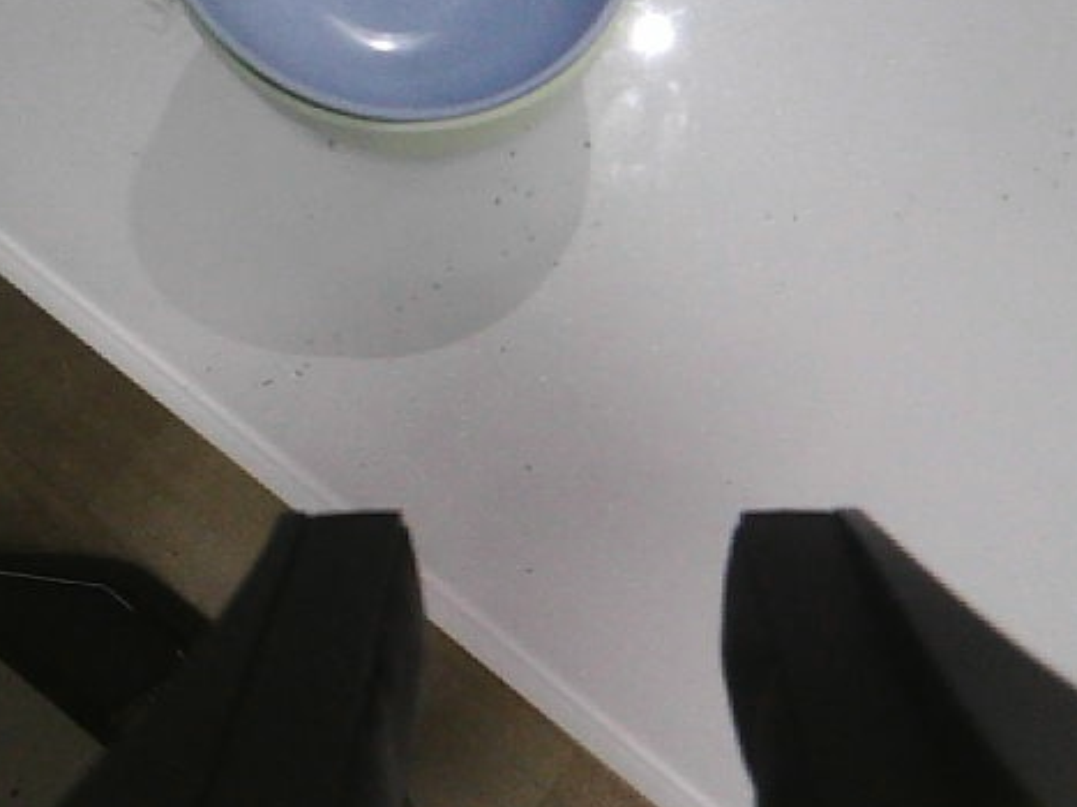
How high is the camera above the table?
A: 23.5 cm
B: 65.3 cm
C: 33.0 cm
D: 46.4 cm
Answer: C
